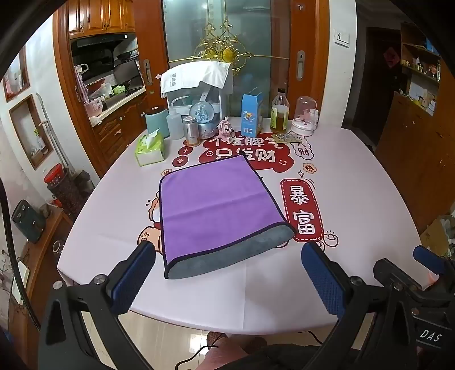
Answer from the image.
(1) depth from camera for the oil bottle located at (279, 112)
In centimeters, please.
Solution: 63.2 centimeters
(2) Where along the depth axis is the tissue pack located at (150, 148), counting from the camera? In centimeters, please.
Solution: 55.9 centimeters
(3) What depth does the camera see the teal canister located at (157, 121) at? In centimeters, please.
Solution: 64.5 centimeters
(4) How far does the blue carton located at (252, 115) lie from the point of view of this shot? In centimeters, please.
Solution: 61.3 centimeters
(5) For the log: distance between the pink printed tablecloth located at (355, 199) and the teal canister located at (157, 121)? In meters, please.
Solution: 0.787 meters
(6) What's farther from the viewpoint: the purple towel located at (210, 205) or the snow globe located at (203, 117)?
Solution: the snow globe
